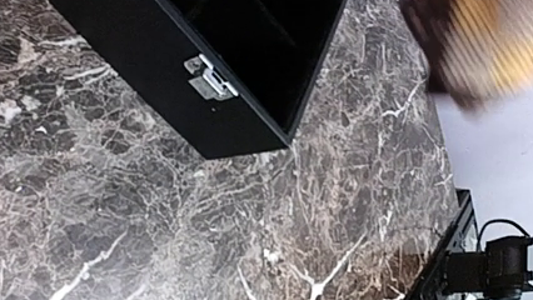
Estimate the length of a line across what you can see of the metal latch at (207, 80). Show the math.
Real span: about 2.8 cm
Opposite edges: (189, 60), (224, 99)
Span in pixels = sqrt((224 - 189)^2 + (99 - 60)^2) = 52 px
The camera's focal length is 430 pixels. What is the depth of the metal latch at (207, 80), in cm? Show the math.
Distance = focal length * real span / span in pixels = 430 * 2.8 / 52 = 23.2 cm
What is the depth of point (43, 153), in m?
0.206
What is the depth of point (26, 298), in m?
0.179
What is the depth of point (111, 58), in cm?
24.2
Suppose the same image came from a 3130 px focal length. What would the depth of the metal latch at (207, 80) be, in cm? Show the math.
Distance = focal length * real span / span in pixels = 3130 * 2.8 / 52 = 168.5 cm
